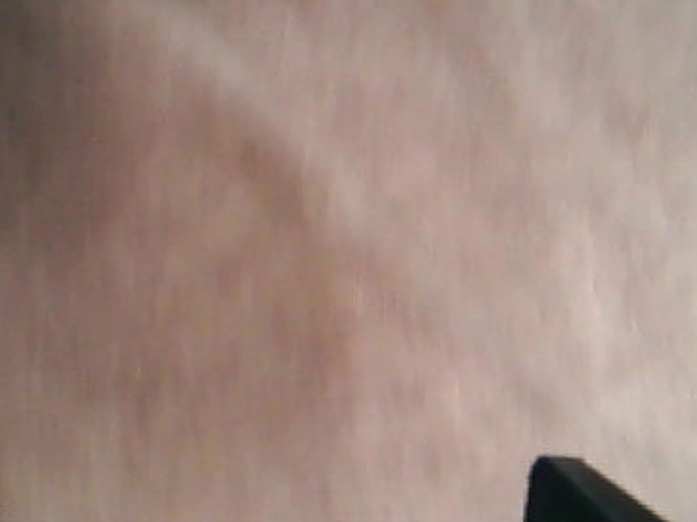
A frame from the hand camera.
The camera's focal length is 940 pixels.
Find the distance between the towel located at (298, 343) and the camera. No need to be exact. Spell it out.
twenty-one centimetres
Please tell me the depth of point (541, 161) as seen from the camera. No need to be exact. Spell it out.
twenty-four centimetres
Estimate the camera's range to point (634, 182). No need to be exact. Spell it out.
twenty-five centimetres
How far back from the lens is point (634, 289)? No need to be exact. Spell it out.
twenty-five centimetres
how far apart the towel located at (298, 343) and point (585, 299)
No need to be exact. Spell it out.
eight centimetres
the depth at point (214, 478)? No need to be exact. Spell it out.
twenty centimetres
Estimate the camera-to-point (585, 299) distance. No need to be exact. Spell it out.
twenty-four centimetres
